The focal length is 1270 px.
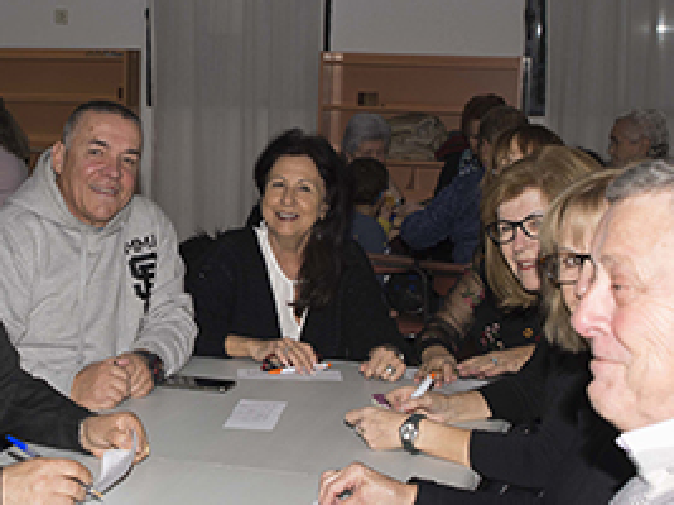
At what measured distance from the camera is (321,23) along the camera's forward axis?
789 cm

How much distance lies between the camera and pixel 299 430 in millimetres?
2773

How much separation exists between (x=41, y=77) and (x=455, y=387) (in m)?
5.62

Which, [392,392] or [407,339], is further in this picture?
[407,339]

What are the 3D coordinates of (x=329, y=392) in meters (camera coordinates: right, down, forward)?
(-0.02, 0.34, 3.13)

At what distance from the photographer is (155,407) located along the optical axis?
2.90m

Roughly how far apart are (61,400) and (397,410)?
0.74 metres

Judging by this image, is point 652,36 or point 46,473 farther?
point 652,36

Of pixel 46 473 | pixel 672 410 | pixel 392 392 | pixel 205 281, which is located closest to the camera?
pixel 672 410

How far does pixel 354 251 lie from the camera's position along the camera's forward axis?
12.8 feet

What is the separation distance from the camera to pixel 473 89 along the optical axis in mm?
7808

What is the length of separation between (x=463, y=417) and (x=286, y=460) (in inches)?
23.7

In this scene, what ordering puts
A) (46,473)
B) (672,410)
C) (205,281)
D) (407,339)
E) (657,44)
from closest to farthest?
(672,410)
(46,473)
(205,281)
(407,339)
(657,44)

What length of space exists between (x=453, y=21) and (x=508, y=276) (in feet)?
15.9

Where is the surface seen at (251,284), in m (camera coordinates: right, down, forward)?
(-0.26, 0.09, 3.76)

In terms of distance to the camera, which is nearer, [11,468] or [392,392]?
[11,468]

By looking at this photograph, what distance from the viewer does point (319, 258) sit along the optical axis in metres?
3.78

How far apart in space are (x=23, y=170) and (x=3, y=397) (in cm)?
323

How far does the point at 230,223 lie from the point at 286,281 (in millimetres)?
4360

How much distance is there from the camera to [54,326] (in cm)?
333

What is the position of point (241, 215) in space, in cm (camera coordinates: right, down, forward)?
(-61, -23, 811)

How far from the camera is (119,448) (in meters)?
2.41

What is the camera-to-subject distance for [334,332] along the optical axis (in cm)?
383
